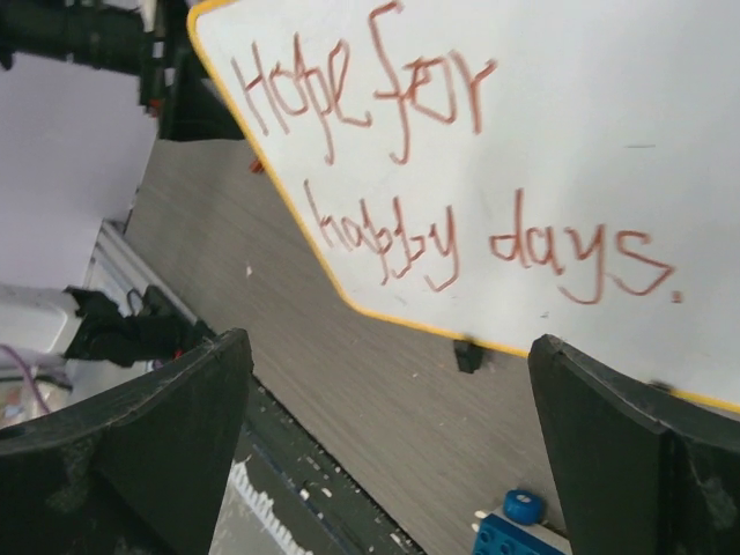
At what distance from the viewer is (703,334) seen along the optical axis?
0.25m

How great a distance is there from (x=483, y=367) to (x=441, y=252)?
0.13m

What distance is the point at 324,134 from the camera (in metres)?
0.33

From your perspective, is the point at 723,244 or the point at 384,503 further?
the point at 384,503

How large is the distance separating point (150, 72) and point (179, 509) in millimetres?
449

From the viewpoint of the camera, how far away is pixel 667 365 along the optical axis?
0.924 feet

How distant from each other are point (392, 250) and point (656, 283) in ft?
0.60

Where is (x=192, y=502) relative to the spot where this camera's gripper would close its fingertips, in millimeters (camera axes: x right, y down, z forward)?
(-44, 28, -41)

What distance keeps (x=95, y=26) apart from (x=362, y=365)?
0.38 m

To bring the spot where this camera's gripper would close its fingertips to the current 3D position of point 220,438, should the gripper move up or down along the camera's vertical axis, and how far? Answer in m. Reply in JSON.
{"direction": "down", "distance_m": 0.020}

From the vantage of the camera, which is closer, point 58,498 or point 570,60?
point 58,498

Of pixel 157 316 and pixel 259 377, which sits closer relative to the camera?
pixel 259 377

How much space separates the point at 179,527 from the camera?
0.10m

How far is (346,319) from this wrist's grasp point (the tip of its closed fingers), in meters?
0.37

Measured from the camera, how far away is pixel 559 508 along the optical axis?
0.36 m

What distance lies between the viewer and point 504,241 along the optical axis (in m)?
0.29

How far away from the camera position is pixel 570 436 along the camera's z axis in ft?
0.37

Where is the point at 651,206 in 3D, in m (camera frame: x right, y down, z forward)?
(0.129, -0.033, 0.221)

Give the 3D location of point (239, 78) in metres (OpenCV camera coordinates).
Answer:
(-0.087, -0.134, 0.342)

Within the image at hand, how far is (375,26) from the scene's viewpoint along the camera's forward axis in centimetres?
24.7

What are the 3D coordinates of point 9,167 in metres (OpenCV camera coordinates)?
(-0.524, -0.161, 0.758)

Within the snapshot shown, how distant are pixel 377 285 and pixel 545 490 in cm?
20.8

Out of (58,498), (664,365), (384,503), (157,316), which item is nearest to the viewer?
(58,498)

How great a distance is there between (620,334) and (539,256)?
69mm

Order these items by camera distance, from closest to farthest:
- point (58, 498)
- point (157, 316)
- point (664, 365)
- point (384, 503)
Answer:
point (58, 498), point (664, 365), point (384, 503), point (157, 316)

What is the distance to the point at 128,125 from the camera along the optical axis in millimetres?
836

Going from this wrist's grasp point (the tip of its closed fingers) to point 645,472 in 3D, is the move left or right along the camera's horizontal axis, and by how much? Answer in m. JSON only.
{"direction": "right", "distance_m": 0.038}
